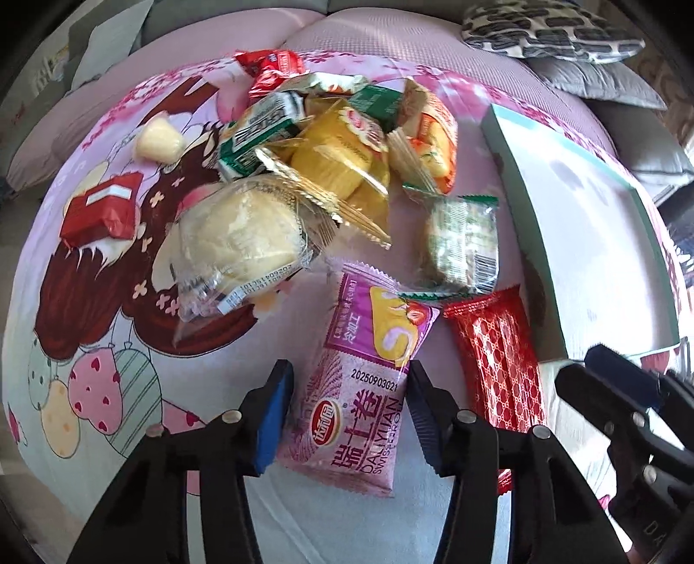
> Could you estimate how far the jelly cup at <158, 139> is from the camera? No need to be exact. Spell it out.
Fourteen centimetres
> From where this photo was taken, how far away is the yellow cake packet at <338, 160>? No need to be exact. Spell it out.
Eleven centimetres
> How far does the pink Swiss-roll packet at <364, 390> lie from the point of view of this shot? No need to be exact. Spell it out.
Ten centimetres
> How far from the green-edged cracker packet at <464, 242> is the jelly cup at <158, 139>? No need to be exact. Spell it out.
Twenty-three centimetres
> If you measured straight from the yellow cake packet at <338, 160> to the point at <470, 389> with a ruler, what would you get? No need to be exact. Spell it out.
Thirteen centimetres
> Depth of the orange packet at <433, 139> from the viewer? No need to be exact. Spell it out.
Thirteen centimetres
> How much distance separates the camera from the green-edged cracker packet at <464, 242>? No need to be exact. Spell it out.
Thirteen centimetres
